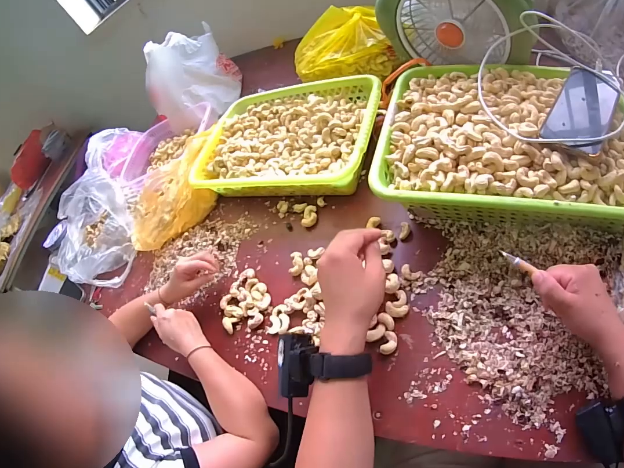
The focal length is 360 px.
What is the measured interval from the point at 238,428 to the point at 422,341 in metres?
0.246

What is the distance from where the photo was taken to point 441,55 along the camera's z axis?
0.560 meters

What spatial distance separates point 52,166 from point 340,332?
1977mm

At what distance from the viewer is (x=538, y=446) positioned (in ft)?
0.866

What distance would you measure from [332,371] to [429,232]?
23.5cm

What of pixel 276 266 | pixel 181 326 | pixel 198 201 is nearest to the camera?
pixel 181 326

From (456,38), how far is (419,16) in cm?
14.3

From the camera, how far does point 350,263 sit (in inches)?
13.50

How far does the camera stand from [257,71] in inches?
36.44

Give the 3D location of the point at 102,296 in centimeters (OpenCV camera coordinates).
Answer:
(-48.4, 13.2, 71.0)

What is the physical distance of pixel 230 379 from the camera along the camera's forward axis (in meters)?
0.419

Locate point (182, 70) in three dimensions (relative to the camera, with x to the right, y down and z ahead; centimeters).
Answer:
(-33.5, -42.4, 80.9)

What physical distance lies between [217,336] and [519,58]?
2.043 feet

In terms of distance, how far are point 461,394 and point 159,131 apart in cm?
95.4

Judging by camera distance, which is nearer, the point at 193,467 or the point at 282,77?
the point at 193,467

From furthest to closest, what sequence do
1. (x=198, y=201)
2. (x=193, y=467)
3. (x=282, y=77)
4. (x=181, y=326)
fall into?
(x=282, y=77) → (x=198, y=201) → (x=181, y=326) → (x=193, y=467)

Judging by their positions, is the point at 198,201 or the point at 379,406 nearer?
the point at 379,406

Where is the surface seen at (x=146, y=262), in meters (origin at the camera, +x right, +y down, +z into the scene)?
(-0.349, 0.055, 0.695)

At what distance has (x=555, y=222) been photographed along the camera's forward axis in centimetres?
34.6

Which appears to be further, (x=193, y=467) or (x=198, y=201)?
(x=198, y=201)

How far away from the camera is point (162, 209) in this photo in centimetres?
68.2

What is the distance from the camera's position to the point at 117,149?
0.884 metres

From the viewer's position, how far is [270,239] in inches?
22.41
